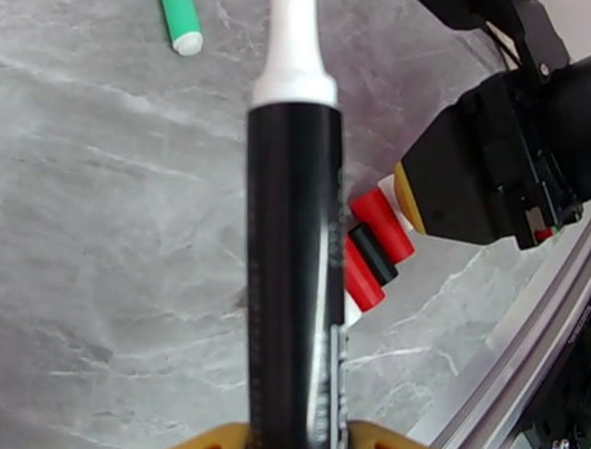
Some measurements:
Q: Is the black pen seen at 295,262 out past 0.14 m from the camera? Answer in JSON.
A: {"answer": false}
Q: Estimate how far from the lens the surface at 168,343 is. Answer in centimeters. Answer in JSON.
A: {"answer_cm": 21.5}
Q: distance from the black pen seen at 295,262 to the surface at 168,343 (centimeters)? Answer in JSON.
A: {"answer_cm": 15.5}
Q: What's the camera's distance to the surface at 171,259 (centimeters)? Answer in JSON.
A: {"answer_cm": 22.6}
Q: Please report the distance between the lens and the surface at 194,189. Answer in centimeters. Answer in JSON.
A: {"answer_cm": 24.1}
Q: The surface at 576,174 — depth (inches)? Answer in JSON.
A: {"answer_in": 7.5}
